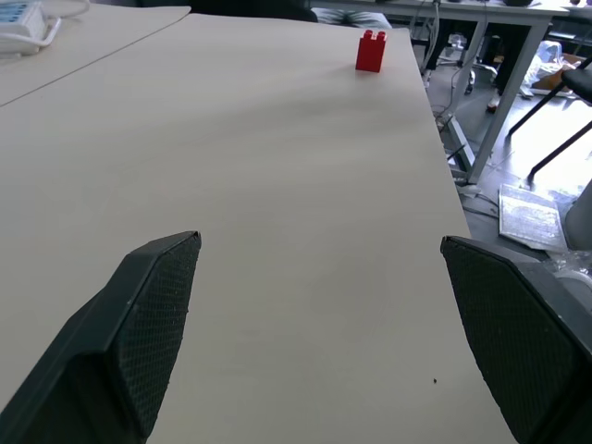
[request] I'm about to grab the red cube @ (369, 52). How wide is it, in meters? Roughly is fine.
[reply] 0.03 m
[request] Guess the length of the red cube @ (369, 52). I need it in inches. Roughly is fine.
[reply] 2 in
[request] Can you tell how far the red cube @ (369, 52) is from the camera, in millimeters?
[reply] 483 mm
